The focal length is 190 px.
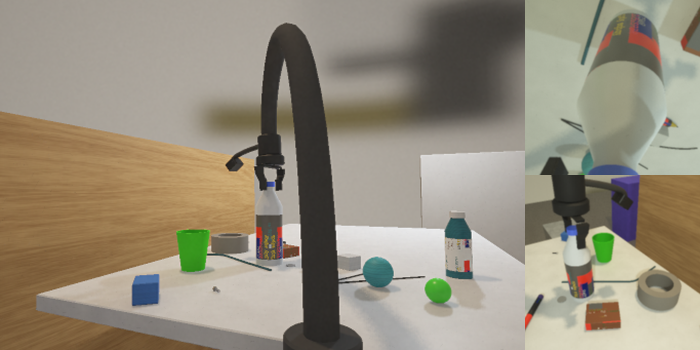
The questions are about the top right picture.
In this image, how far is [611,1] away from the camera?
0.780ft

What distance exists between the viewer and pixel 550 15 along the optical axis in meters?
0.262

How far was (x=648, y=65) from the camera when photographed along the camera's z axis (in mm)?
146

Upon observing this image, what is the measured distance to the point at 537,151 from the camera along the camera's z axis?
0.475m

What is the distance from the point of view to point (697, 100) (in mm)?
315

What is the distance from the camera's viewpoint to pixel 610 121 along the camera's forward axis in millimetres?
116

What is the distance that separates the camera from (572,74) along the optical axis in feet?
1.043

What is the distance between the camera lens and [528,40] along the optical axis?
291 mm
